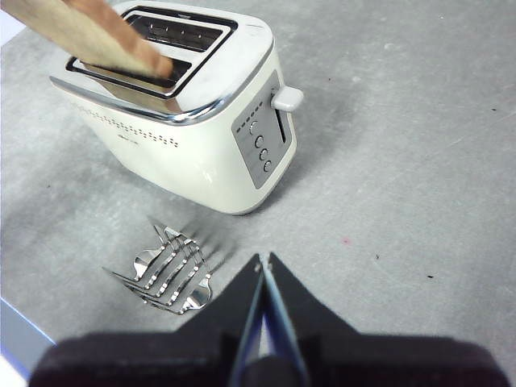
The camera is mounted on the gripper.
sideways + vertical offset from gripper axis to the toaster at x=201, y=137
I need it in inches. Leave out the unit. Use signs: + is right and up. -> -2.2, 0.0
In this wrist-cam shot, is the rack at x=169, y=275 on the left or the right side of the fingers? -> left
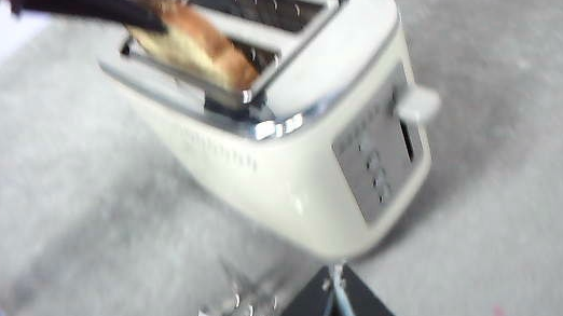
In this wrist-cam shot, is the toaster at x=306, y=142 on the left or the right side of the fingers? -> left
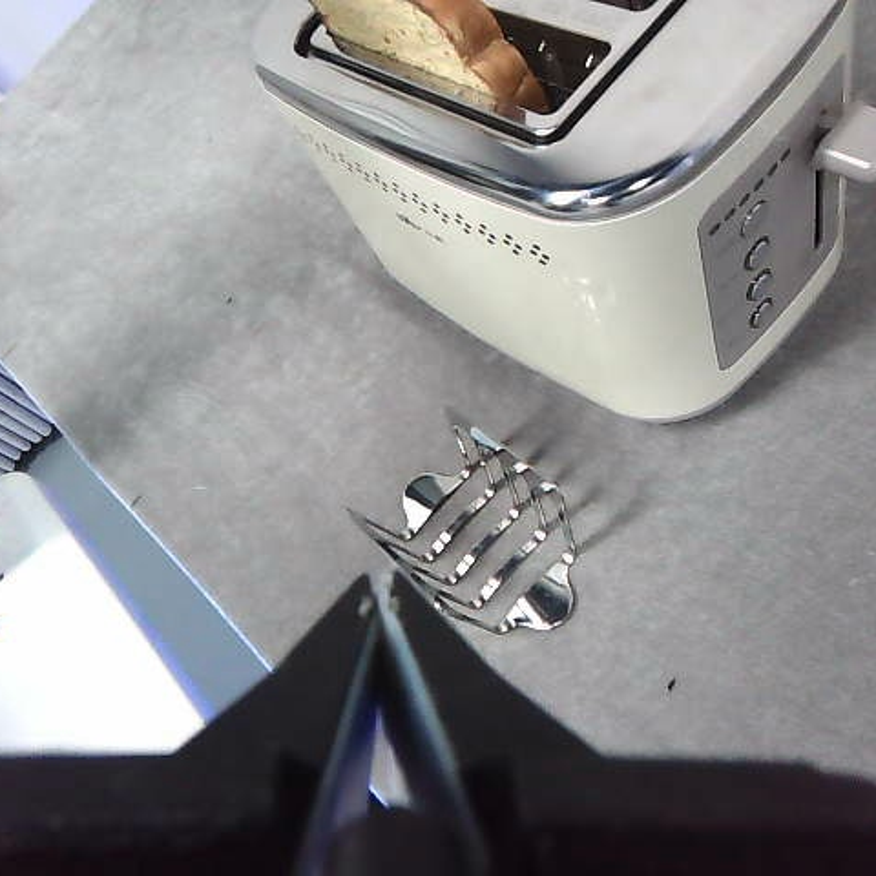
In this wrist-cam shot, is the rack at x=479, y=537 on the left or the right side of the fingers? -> right
